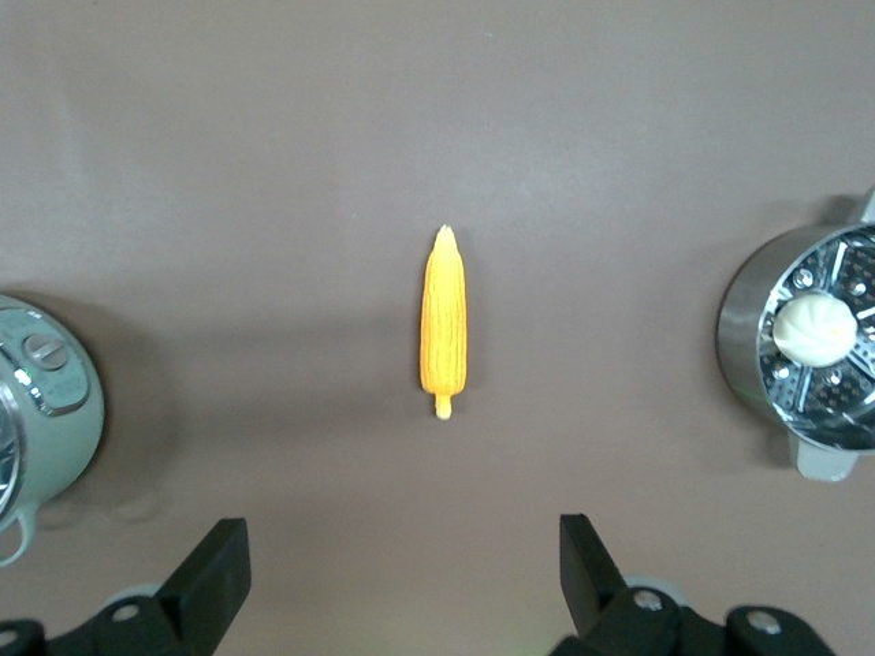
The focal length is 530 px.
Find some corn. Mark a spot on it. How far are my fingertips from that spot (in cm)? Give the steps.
Where the fingertips would meet: at (406, 522), depth: about 16.4 cm
Corn: at (442, 338), depth: about 55.9 cm
Ahead = object depth - fingertip depth = 55.9 - 16.4 = 39.5 cm
Right of the fingertips: about 1.2 cm
Down from the fingertips: about -5.1 cm
Straight-line distance = sqrt(ahead^2 + right^2 + down^2) = sqrt(39.5^2 + 1.2^2 + (-5.1)^2) = 39.8 cm
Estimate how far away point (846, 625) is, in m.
0.67
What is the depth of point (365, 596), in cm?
65.6
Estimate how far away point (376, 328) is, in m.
0.60
